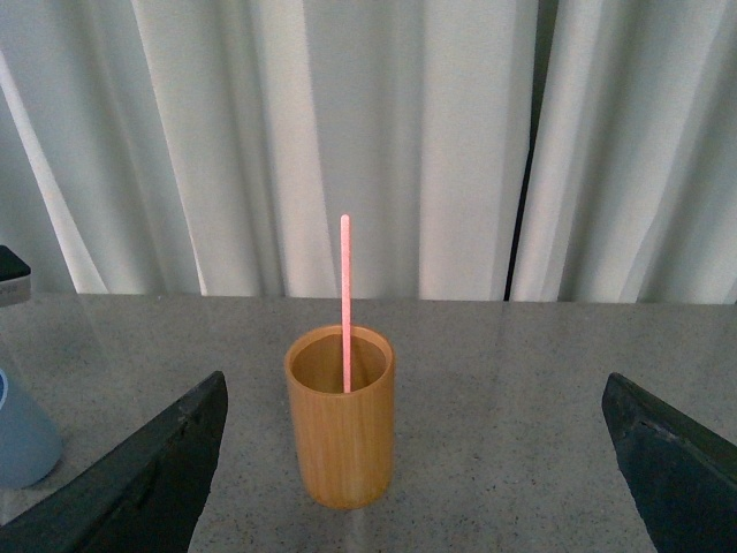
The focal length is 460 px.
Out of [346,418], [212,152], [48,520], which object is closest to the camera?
[48,520]

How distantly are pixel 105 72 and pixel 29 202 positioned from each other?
223mm

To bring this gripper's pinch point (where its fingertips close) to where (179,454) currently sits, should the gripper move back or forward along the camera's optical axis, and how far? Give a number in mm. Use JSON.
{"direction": "back", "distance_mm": 22}

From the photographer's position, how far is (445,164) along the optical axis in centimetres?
54.9

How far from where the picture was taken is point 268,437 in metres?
0.437

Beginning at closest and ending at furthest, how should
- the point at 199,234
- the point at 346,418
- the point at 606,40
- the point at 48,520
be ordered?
1. the point at 48,520
2. the point at 346,418
3. the point at 606,40
4. the point at 199,234

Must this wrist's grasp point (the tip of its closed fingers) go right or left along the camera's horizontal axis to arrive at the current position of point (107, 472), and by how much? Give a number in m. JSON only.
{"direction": "left", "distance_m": 0.047}

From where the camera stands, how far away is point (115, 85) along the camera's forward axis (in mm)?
566

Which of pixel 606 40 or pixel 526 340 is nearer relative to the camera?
pixel 606 40

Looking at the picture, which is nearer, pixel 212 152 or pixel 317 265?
pixel 212 152

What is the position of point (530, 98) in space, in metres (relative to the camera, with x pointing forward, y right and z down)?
(0.514, 0.181, -0.207)

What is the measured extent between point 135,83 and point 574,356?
2.056 ft

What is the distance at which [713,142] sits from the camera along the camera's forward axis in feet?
1.811

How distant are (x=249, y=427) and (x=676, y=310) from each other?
0.572 metres

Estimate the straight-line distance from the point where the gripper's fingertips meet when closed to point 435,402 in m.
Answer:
0.394

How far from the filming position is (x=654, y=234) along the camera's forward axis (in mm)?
580

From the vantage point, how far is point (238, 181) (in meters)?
0.593

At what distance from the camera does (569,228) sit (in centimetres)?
59.7

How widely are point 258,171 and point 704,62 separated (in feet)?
1.694

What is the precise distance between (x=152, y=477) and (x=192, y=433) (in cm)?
1.2

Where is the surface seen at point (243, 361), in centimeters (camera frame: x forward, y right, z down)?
(53.8, -14.8, 9.2)

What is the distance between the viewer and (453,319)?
605mm

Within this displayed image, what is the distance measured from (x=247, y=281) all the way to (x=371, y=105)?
11.93 inches

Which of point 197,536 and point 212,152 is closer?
point 197,536

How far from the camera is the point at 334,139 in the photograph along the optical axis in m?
0.533

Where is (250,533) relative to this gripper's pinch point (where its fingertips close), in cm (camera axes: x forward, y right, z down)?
(25.4, -10.0, 17.3)

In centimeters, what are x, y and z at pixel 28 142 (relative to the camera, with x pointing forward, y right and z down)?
(54.2, -40.7, -16.7)
